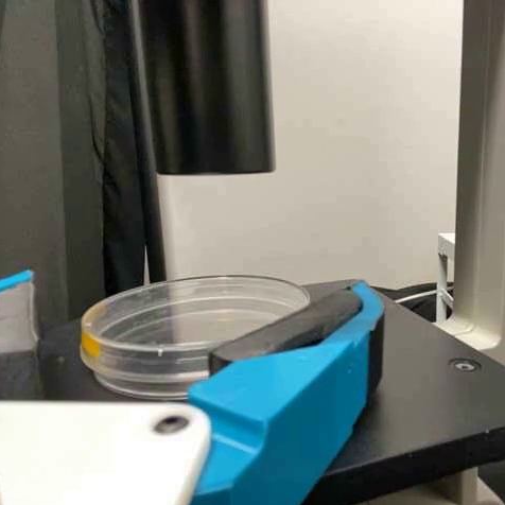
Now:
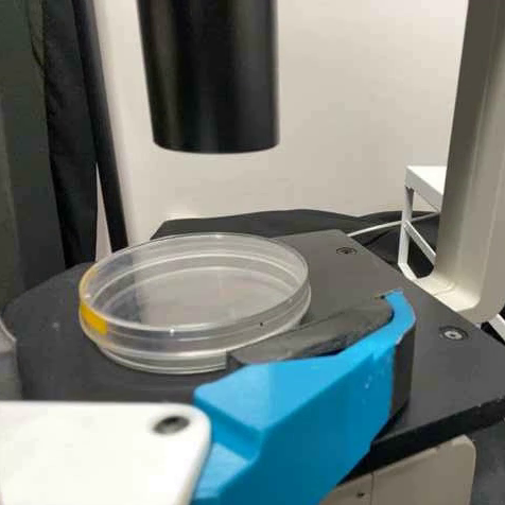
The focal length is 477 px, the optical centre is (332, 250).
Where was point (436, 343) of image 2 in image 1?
[445, 373]
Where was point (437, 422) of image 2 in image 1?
[439, 449]
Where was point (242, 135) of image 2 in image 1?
[237, 158]
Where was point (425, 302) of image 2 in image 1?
[438, 338]
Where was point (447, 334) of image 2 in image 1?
[458, 366]
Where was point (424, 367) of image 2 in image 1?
[430, 396]
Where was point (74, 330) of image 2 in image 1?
[78, 363]
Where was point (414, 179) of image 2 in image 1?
[446, 245]
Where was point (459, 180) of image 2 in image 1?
[469, 215]
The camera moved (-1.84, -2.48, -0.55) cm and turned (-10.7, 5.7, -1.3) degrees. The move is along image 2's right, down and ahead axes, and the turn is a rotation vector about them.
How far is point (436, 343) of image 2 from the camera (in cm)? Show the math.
In image 1: (445, 373)
Lens distortion: small
With the camera's turn undone = (445, 373) rotated by (10.7, -5.7, 1.3) degrees = (391, 282)
Shift in y = 282 - 343 = -61 px
Pixels from centre = 282 - 250 = 32 px
Depth = (focal length · move down - pixels from centre · move ahead) / shift = (477 · (-2.48) - 32 · (-0.55)) / (-61) = (-1182.96 - (-17.6)) / (-61) = -1165.36 / (-61) = 19.1 cm
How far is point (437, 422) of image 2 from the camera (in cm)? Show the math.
In image 1: (439, 449)
Lens distortion: small
With the camera's turn undone = (439, 449) rotated by (10.7, -5.7, 1.3) degrees = (382, 350)
Shift in y = 350 - 422 = -72 px
Pixels from centre = 350 - 250 = 100 px
Depth = (focal length · move down - pixels from centre · move ahead) / shift = (477 · (-2.48) - 100 · (-0.55)) / (-72) = (-1182.96 - (-55)) / (-72) = -1127.96 / (-72) = 15.7 cm
